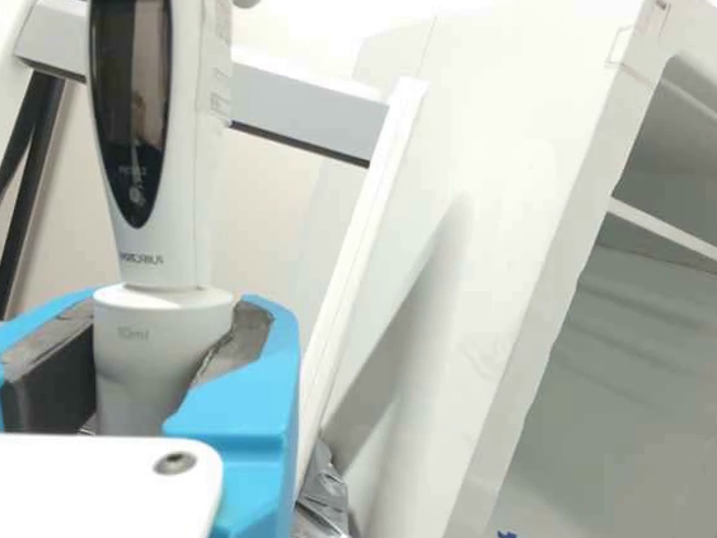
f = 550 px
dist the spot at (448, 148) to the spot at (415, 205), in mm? 51 mm.
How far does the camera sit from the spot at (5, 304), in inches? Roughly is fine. 45 in.
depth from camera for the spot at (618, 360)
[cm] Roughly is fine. 58 cm.
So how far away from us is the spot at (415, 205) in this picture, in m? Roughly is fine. 0.44 m.
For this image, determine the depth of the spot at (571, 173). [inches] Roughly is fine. 12 in.
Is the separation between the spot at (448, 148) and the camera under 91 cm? Yes.
